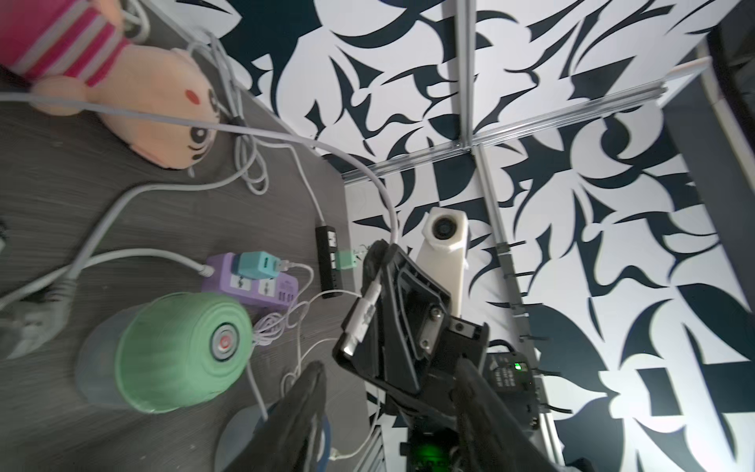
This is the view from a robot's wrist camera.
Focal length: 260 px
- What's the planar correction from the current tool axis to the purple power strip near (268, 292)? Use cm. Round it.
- Left 18 cm, down 18 cm.
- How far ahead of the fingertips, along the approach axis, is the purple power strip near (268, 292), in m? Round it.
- ~0.26 m.
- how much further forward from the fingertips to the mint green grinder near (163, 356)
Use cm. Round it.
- ~7 cm.
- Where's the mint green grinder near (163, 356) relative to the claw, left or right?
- Left.
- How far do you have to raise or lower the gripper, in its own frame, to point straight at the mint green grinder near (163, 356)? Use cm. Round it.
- Down 8 cm.
